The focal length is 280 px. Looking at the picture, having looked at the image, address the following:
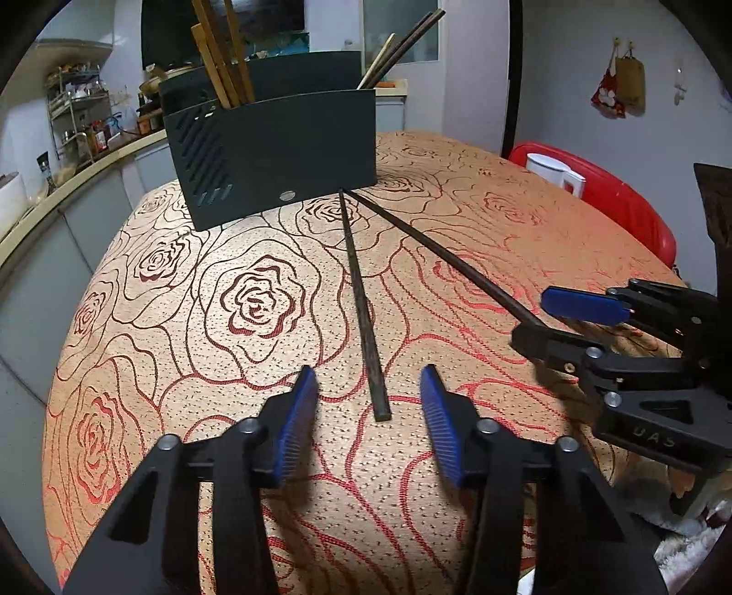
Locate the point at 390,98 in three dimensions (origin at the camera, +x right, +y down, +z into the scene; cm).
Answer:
(10.1, -83.3, 92.3)

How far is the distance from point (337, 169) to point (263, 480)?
28.2cm

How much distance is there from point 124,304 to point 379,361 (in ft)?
0.703

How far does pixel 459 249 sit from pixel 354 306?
0.099 m

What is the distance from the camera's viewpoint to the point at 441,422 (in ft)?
0.292

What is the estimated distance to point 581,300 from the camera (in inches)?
5.23

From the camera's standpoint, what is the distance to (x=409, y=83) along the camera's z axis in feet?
2.868

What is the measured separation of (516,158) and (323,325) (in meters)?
0.925

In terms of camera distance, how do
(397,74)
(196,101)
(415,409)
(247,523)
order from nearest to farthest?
(247,523), (415,409), (196,101), (397,74)

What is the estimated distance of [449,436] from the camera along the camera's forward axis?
0.260ft

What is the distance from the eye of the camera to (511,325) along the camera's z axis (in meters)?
0.151

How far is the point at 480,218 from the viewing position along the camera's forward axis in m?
0.245

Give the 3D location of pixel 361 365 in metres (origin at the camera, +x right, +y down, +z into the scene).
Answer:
(-0.002, 0.030, 0.135)

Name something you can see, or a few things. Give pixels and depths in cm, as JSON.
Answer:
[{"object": "dark utensil holder", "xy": [284, 151], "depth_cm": 23.5}, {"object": "rose-patterned tablecloth", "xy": [256, 302], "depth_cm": 16.9}, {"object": "white kettle", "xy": [556, 176], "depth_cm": 55.7}]

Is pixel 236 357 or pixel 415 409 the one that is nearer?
pixel 415 409

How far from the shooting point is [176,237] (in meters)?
0.243

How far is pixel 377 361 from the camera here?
0.134m

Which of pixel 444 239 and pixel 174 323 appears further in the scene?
pixel 444 239
